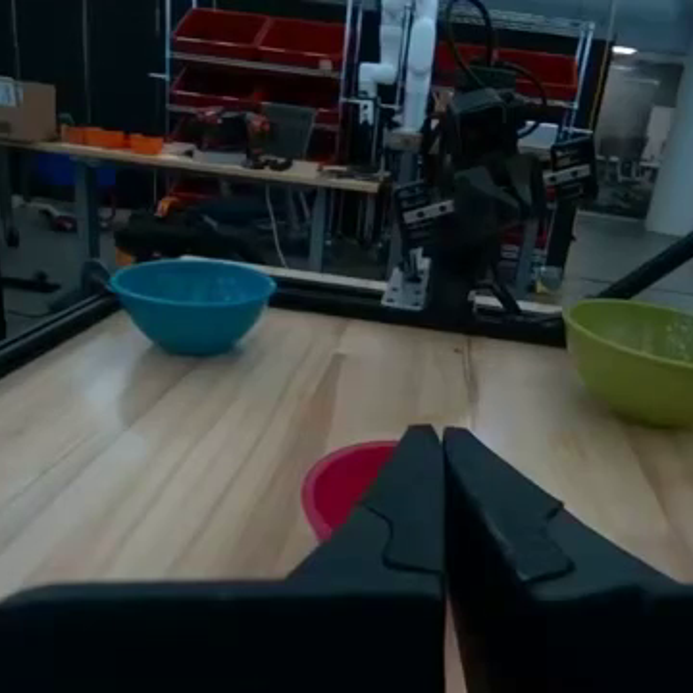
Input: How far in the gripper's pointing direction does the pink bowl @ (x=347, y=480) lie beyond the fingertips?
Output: The approach-axis offset between the TCP and the pink bowl @ (x=347, y=480) is 21.7 cm.
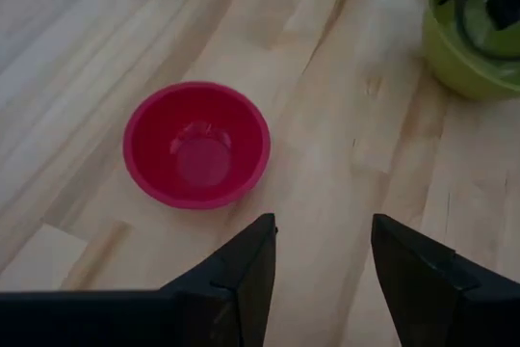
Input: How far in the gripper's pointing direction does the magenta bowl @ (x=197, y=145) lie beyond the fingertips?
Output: The approach-axis offset between the TCP and the magenta bowl @ (x=197, y=145) is 19.4 cm.
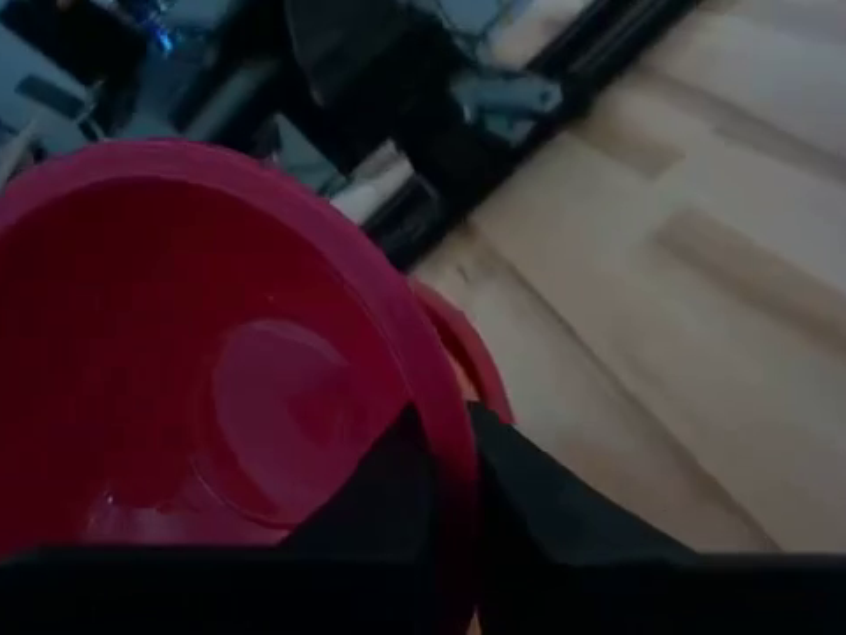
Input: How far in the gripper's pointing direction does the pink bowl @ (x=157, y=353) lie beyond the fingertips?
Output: The approach-axis offset between the TCP and the pink bowl @ (x=157, y=353) is 3.4 cm.
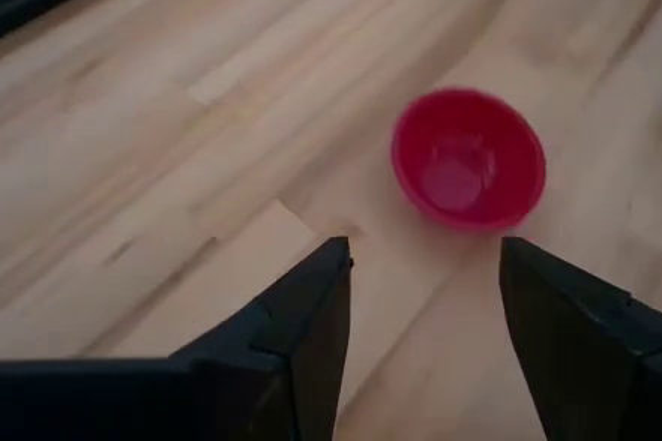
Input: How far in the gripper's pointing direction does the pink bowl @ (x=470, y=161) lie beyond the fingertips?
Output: The approach-axis offset between the TCP and the pink bowl @ (x=470, y=161) is 28.0 cm.
